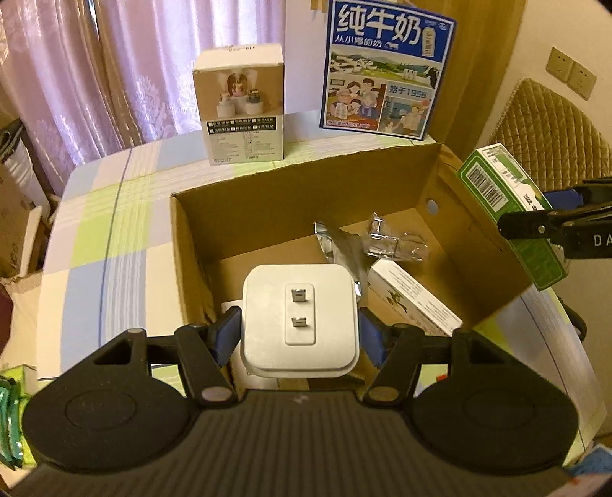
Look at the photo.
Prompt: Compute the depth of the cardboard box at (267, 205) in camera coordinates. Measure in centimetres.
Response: ~31 centimetres.

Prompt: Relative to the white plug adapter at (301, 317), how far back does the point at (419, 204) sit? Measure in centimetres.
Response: ~28 centimetres.

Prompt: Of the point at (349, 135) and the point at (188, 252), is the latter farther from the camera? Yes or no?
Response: No.

